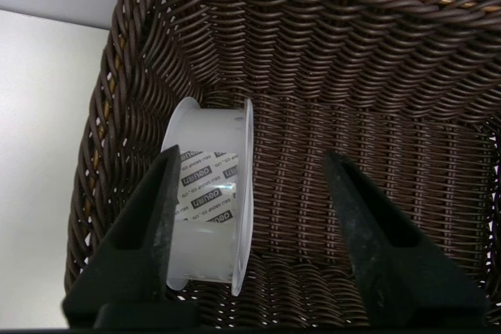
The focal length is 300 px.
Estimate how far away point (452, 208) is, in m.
0.232
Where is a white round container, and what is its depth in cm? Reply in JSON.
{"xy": [210, 132], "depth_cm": 13.7}
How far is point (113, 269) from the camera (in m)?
0.076
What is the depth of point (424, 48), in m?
0.171
